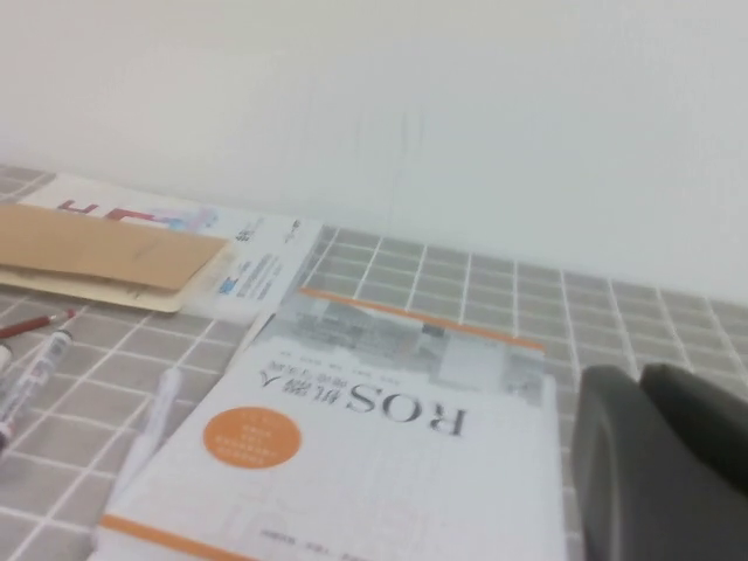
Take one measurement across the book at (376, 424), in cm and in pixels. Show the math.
True size ≈ 25.1 cm
Endpoints: (146, 424), (558, 424)
Apparent size = 558 - 146 = 412 px
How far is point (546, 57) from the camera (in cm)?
64.2
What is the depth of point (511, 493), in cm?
36.4
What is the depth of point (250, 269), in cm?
63.5
